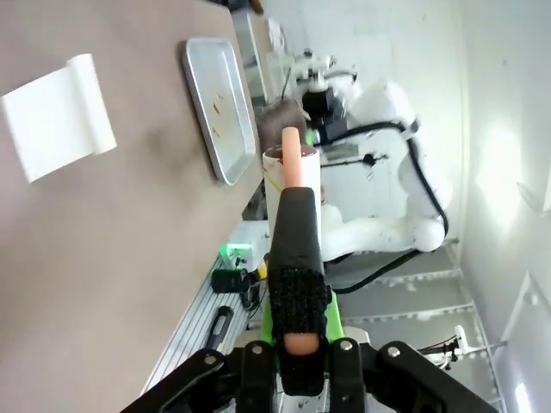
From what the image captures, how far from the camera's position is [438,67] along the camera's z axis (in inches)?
117.97

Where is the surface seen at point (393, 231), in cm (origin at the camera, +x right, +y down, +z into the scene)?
(37.4, 6.3, 94.1)

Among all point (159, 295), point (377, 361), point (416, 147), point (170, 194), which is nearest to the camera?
point (377, 361)

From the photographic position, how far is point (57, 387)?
0.25 m

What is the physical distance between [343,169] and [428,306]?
198.2 cm

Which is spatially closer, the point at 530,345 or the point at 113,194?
the point at 113,194

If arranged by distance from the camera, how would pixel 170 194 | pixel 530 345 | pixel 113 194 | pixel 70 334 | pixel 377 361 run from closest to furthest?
pixel 377 361, pixel 70 334, pixel 113 194, pixel 170 194, pixel 530 345

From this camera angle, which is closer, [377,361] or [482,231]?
[377,361]

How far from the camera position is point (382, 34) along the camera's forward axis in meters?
3.02

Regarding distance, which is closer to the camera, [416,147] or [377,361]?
[377,361]

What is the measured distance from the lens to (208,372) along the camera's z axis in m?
0.09

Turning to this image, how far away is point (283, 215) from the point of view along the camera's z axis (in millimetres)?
134

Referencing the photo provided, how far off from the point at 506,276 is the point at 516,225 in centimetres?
53.5

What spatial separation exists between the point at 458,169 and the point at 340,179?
1553mm

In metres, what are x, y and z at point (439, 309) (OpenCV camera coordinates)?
(1.915, 1.147, 3.186)

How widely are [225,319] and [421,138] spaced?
0.78m

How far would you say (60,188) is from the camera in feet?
1.02

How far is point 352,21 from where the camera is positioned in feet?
10.00

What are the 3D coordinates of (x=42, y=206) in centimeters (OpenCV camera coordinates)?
(-26.2, -0.6, 28.4)

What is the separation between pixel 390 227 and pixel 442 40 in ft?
10.32

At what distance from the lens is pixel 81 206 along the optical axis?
0.34 metres

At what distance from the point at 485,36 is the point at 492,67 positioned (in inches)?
12.51

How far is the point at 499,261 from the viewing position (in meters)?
2.55
